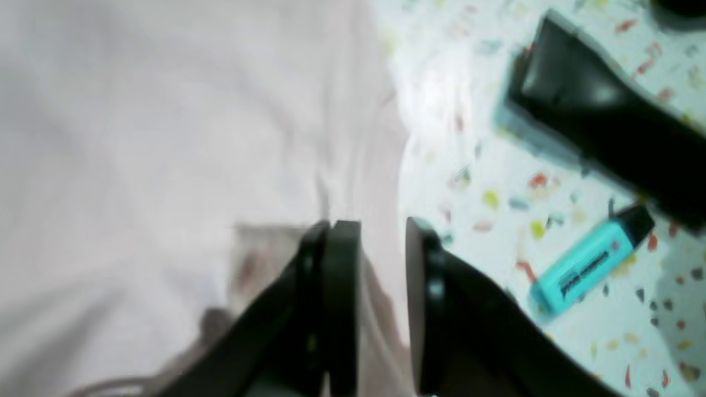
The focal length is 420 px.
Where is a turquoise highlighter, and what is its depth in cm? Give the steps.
Pixel: (586, 263)
Edge pixels: (579, 241), (608, 274)
Span in pixels = sqrt((608 - 579)^2 + (274 - 241)^2) = 44 px
True span ≈ 2.8 cm
Depth = focal length * true span / span in pixels = 420 * 2.8 / 44 = 26.7 cm
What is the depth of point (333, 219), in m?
0.227
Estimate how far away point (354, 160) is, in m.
0.236
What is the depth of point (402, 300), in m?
0.233
